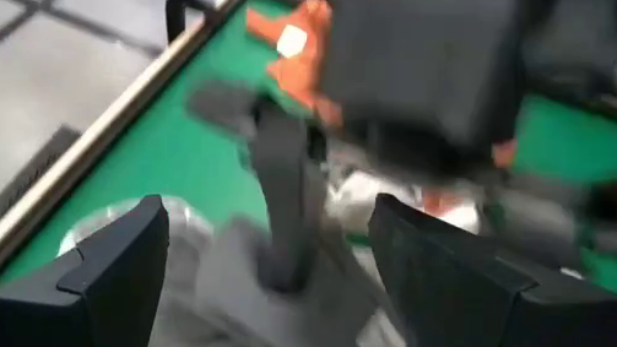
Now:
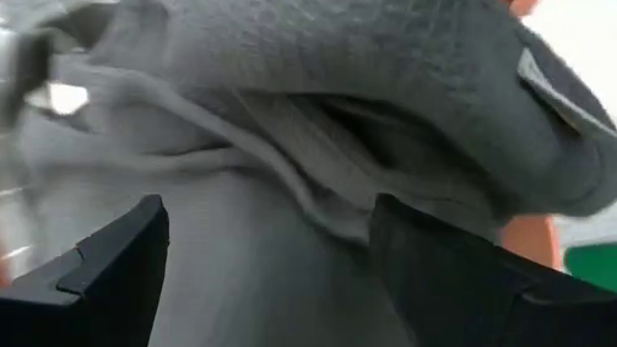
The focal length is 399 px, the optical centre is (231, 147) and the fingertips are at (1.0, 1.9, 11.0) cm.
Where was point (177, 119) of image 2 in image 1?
[201, 320]
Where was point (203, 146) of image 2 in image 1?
[216, 336]
